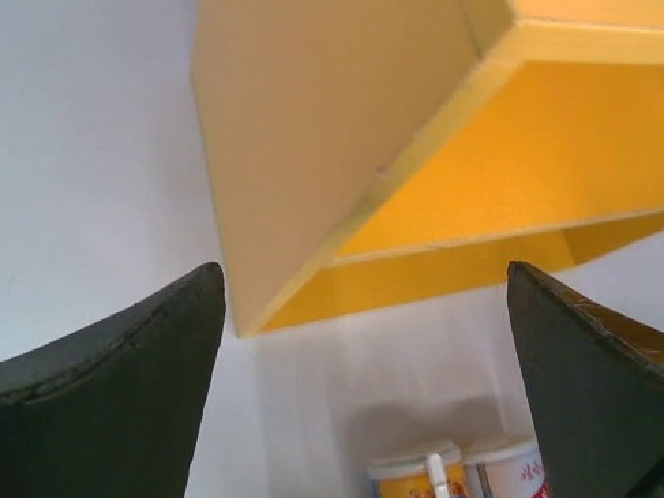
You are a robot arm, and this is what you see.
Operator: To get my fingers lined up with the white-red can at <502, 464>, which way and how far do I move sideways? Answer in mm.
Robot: 93 mm to the right
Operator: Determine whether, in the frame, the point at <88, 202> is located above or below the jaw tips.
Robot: Above
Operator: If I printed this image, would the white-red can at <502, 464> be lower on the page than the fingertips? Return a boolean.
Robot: True
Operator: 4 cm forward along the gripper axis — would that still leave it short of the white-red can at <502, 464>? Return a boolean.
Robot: False
